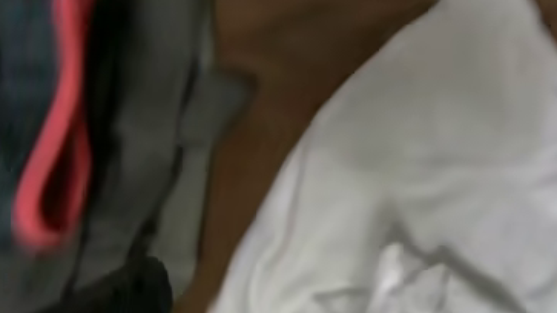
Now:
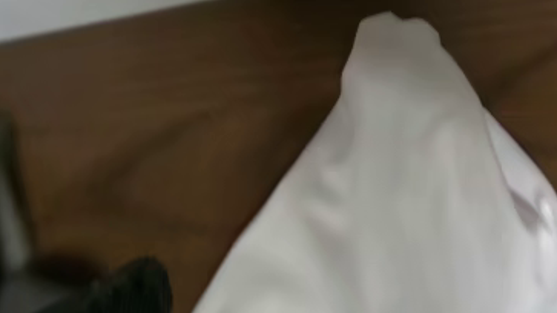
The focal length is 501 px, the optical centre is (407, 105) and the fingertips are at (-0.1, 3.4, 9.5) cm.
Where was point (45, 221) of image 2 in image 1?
[224, 47]
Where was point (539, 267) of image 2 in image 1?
out of view
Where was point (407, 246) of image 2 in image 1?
[469, 99]
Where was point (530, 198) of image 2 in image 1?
out of view
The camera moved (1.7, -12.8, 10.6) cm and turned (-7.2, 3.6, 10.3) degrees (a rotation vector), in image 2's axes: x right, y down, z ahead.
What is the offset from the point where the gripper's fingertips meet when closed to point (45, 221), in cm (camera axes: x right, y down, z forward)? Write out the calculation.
In image 1: (224, 47)
Lens distortion: small
Corrected for the turn = (224, 47) rotated by (7.2, -3.6, -10.3) degrees = (170, 18)
Shift in y = 18 - 221 = -203 px
Pixels from centre = 18 - 105 = -87 px
Depth = (focal length · move down - pixels from centre · move ahead) / shift = (501 · (-12.8) - (-87) · 10.6) / (-203) = (-6412.8 - (-922.2)) / (-203) = -5490.6 / (-203) = 27.0 cm
Right of the camera ≈ -19.9 cm
Down from the camera ≈ 6.4 cm
From the fingertips = (right, down, depth) - fingertips = (-19.9, 6.4, 27.0) - (-0.1, 3.4, 9.5) = (-19.8, 3.0, 17.5) cm
Between the fingers? no
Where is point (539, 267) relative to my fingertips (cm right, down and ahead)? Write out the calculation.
In image 1: out of view, so can't triangulate
Estimated depth ≈ 25.6 cm
Right of the camera = (x - centre x) · depth / focal length = (539 - 407) · 25.6 / 501 = 6.7 cm
Down from the camera = (y - centre y) · depth / focal length = (267 - 105) · 25.6 / 501 = 8.3 cm
From the fingertips = (right, down, depth) - fingertips = (6.7, 8.3, 25.6) - (-0.1, 3.4, 9.5) = (6.8, 4.9, 16.1) cm
Between the fingers? no
